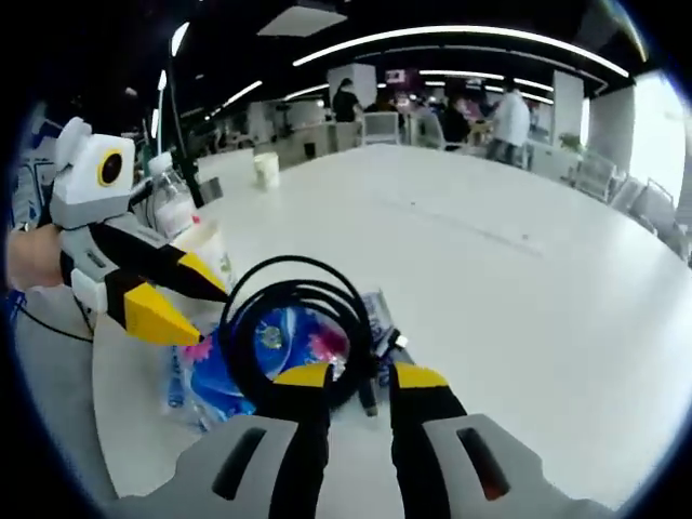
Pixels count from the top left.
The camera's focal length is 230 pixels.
### In three-dimensional space, how far apart are the point at (486, 242) and the point at (468, 363)? Answer in mm.
~188mm

### Check which of the point at (468, 363) and the point at (295, 132) is farther from the camera.
the point at (295, 132)

### Tell me which of the point at (486, 242) and the point at (289, 303) sits nearer to the lens.
the point at (289, 303)

### From the camera's point of view, which is nearer: the point at (258, 319) or the point at (296, 120)?
the point at (258, 319)

### Please tell me the depth of the point at (214, 177) as seen from the camera. Answer in mm.
~1539mm

